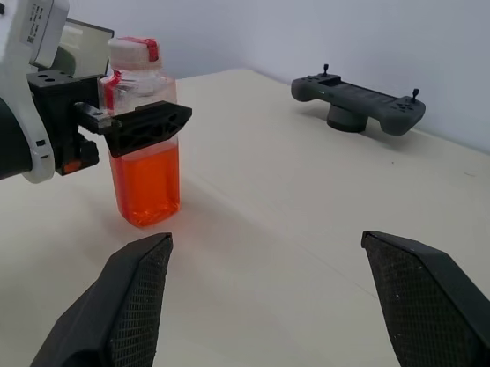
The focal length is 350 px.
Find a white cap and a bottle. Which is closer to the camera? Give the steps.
White cap: pixel (133, 53), depth ≈ 23.5 cm
Bottle: pixel (144, 173), depth ≈ 29.3 cm
Depths: 23.5 < 29.3
Answer: white cap
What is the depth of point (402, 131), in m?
0.475
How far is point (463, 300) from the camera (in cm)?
6.4
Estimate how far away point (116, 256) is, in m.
0.079
